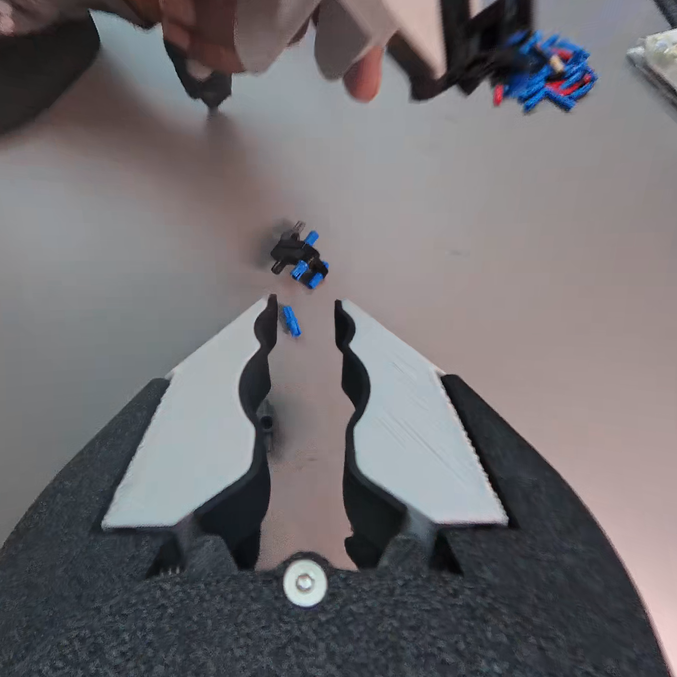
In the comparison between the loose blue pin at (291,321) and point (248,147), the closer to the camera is the loose blue pin at (291,321).
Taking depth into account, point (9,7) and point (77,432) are 21 centimeters apart.
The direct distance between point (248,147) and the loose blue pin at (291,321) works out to 11 centimeters.
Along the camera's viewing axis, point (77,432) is 15 centimeters out.
